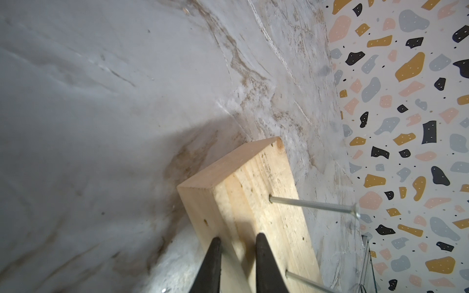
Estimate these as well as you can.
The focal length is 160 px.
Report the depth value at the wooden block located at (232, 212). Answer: About 8 centimetres.
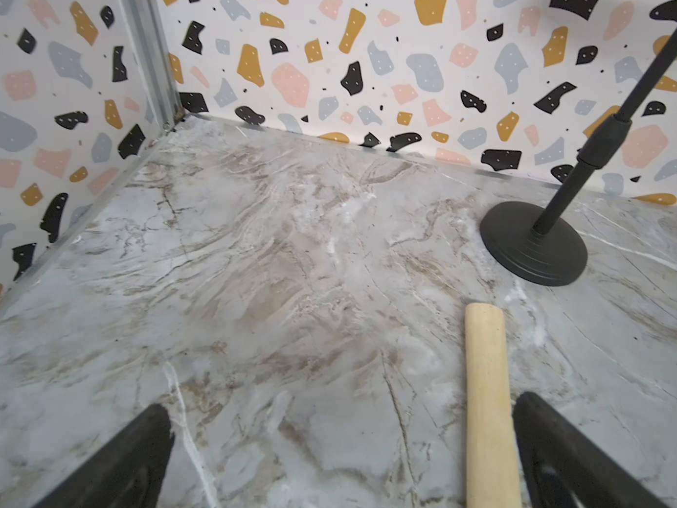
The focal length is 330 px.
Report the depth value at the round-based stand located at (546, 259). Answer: About 35 centimetres.
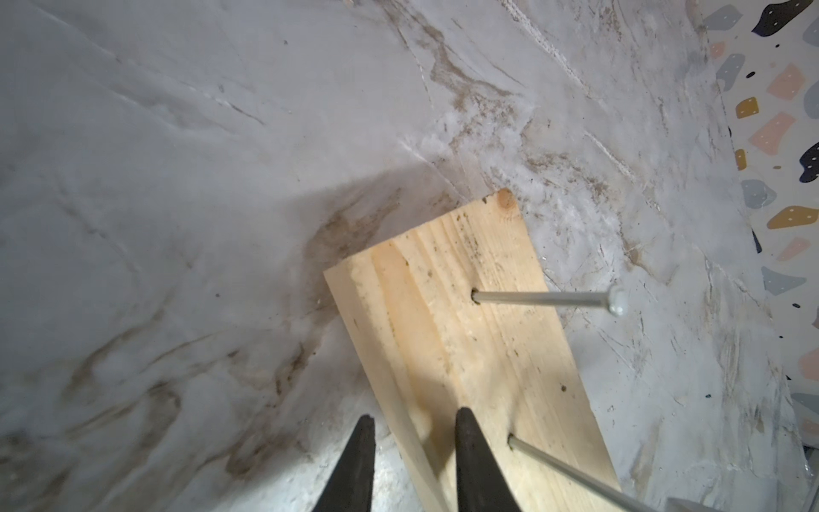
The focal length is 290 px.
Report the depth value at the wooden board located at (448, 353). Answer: About 10 centimetres.
